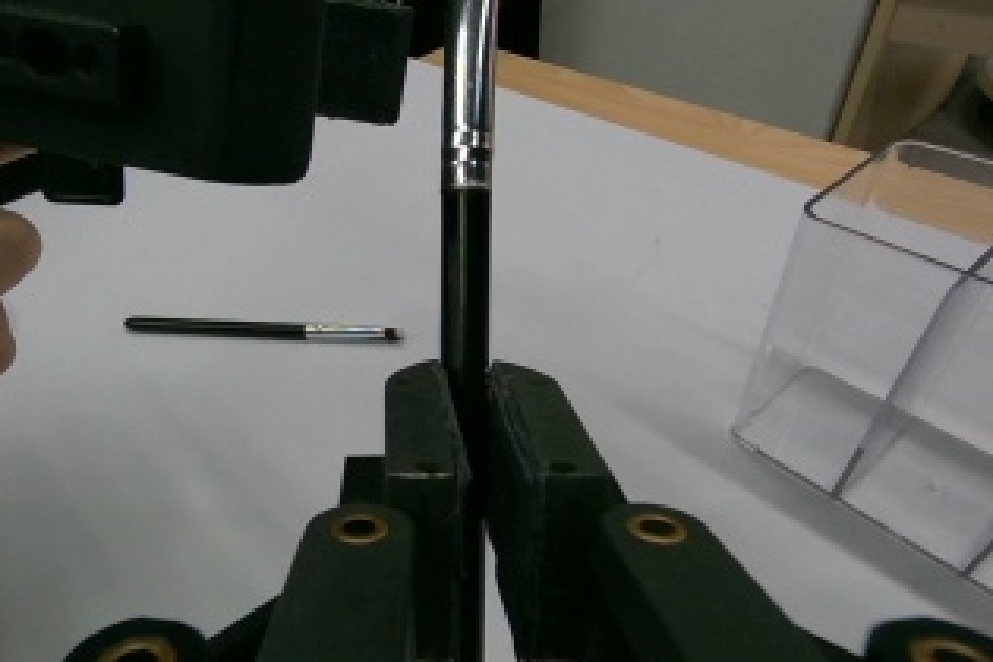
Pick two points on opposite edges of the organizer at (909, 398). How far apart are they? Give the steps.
Physical size ≈ 12.7 cm
Edge pixels: (904, 143), (904, 537)
Size in the image = 537 − 143 = 394 px
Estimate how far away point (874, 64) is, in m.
1.224
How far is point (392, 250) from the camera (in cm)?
38.3
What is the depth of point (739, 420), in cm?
26.0
